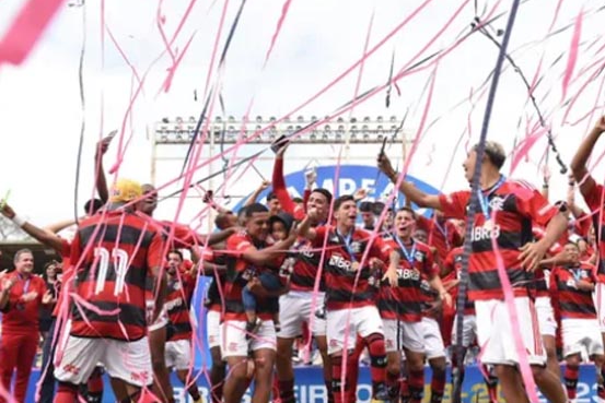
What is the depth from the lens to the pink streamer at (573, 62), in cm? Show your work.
Edges: (582, 11), (563, 101)
True span across the line of sight ≈ 25.3 cm
Span in the image = √((582 − 563)² + (101 − 11)²) = 92 px
Focal length ≈ 860 px
Distance from the camera = focal length × true span ÷ span in the image = 860 × 25.3 ÷ 92 = 236.5 cm
